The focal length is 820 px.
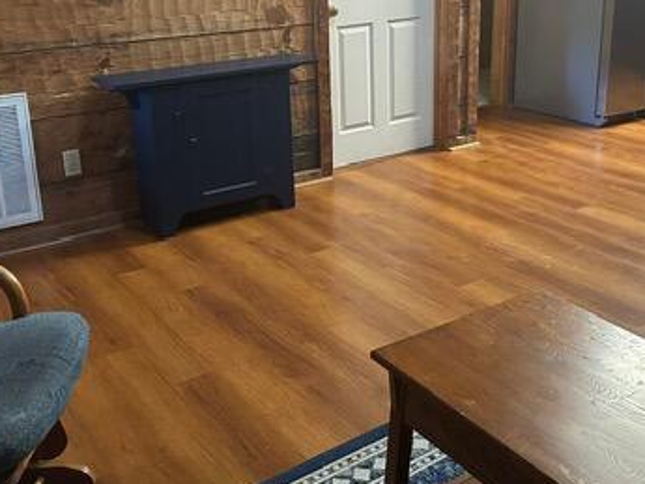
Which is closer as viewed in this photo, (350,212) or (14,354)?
(14,354)

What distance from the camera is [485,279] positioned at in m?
3.27

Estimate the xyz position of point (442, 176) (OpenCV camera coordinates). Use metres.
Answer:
(0.66, -0.36, 4.50)

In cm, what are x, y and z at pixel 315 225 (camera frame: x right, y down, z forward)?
(-3, -8, 387)

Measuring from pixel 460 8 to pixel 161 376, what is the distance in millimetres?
3004

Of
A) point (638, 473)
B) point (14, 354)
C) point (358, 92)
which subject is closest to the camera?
point (638, 473)

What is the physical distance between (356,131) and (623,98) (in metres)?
1.90

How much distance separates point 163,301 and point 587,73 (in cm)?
336

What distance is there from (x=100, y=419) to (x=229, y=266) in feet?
3.58

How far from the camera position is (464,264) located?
3.41 metres

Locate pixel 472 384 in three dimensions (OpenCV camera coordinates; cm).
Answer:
(29, 27, 162)

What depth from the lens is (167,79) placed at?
3510mm

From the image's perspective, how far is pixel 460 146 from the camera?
498 cm

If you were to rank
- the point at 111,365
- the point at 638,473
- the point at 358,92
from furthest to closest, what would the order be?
1. the point at 358,92
2. the point at 111,365
3. the point at 638,473

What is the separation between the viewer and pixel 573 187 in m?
4.23

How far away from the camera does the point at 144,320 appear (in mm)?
3047

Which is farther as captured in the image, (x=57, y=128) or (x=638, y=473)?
(x=57, y=128)

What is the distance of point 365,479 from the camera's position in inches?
85.3

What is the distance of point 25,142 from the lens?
140 inches

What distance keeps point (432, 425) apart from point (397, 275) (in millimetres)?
1700

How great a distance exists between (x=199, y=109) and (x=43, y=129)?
26.2 inches

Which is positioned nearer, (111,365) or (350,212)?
(111,365)

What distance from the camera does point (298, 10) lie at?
161 inches
